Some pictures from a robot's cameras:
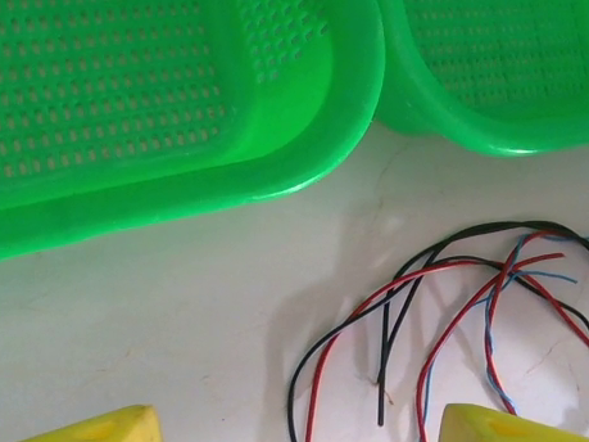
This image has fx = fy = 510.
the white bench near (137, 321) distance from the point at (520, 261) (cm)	24
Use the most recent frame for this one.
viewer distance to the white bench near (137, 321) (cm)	26
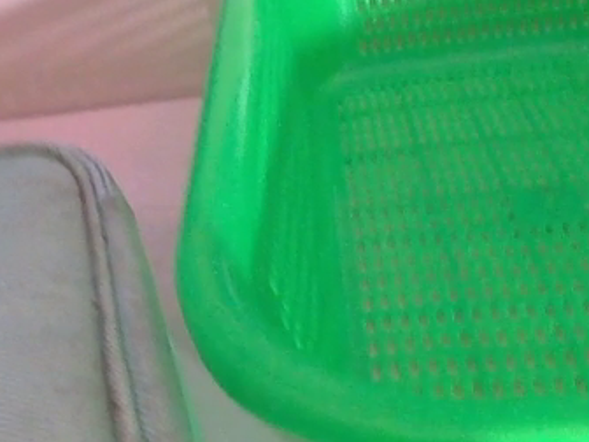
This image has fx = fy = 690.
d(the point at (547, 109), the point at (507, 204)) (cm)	9
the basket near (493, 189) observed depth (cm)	33
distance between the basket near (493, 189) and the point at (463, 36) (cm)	14
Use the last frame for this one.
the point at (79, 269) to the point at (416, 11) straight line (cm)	31
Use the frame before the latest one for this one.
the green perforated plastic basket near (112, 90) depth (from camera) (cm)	27
